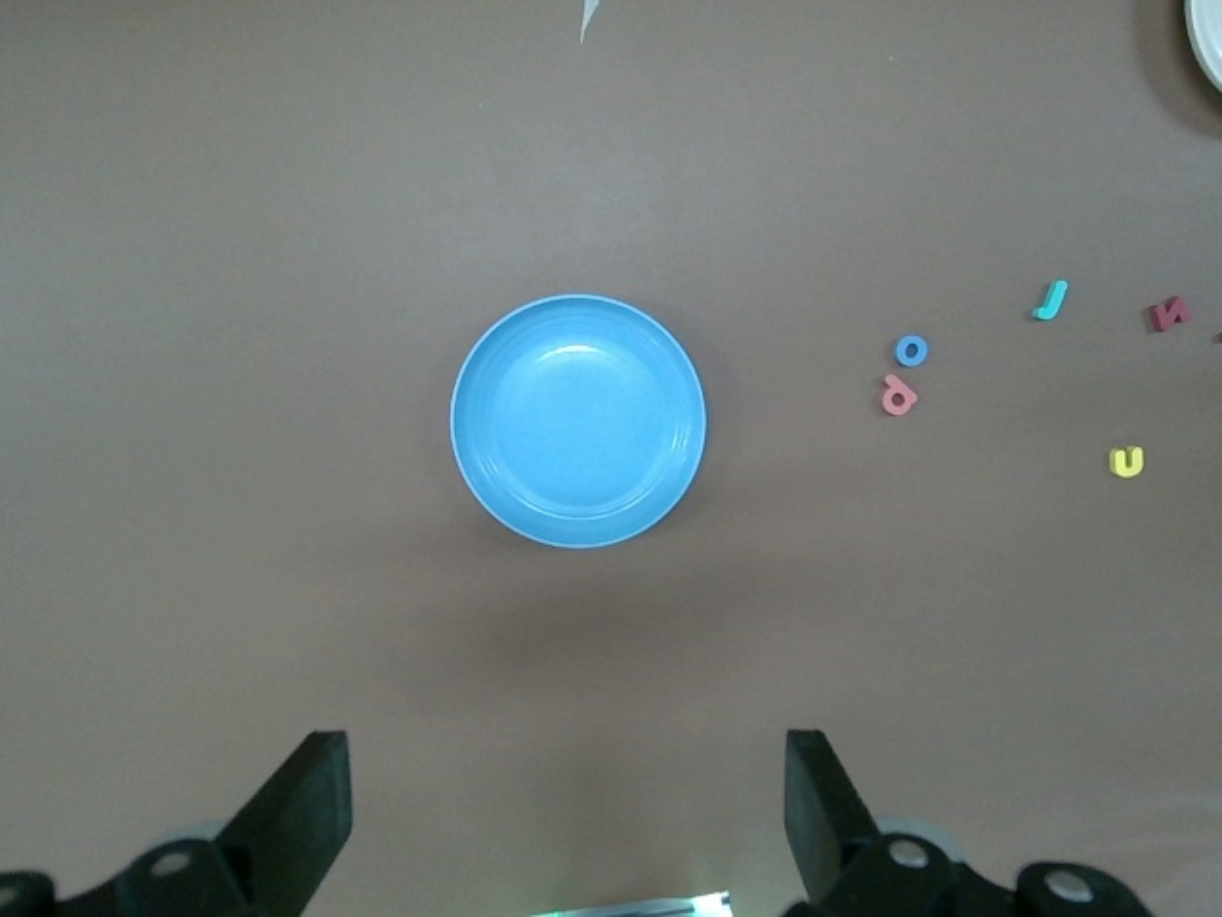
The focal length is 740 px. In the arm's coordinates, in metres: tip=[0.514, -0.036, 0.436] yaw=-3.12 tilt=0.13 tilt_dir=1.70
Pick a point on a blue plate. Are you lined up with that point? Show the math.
Blue plate: at (579, 421)
Going straight down, the gripper lands at: (596, 427)
Gap right in the picture ≈ -0.013 m
Gap up in the picture ≈ 0.005 m
Picture right, in the arm's axes = (cos(yaw), sin(yaw)) = (cos(-3.12), sin(-3.12)) = (-1.000, -0.022)
Picture up, in the arm's axes = (-sin(yaw), cos(yaw)) = (0.022, -1.000)
Move = gap right · picture right + gap up · picture up = -0.013 · (-1.000, -0.022) + 0.005 · (0.022, -1.000) = (0.013, -0.005) m
New position = tip + move = (0.514, -0.036) + (0.013, -0.005) = (0.527, -0.041) m
Distance to move = √(0.013² + (-0.005)²) = 0.014 m
Lined up (within 0.02 m)? 0.014 < 0.02, so yes
